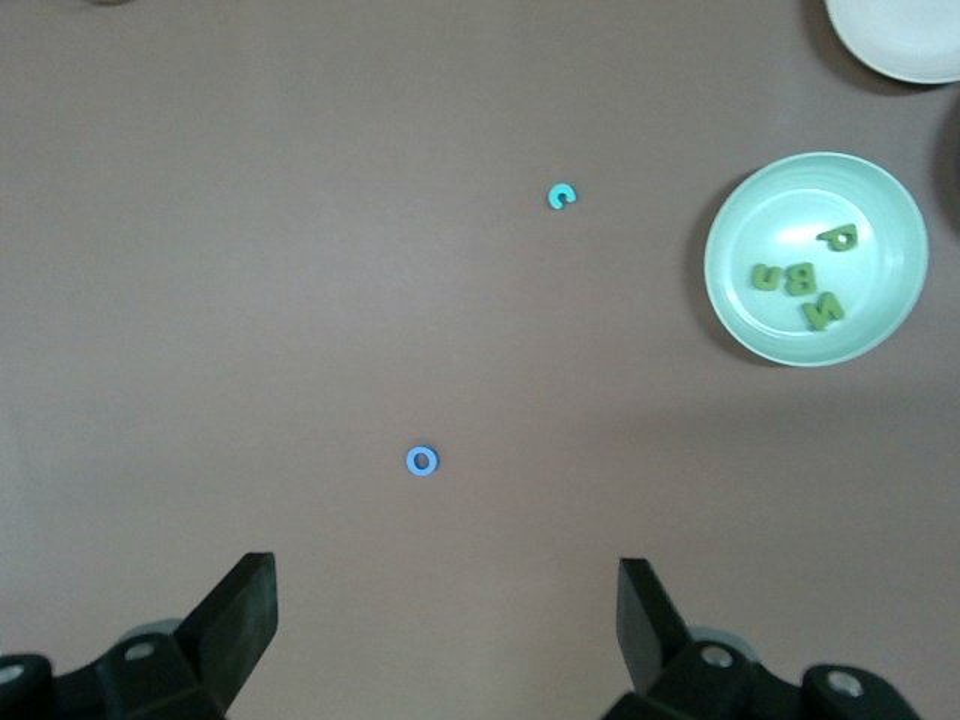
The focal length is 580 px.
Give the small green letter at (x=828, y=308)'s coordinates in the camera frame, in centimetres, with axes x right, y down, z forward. [33.3, -5.6, 55.8]
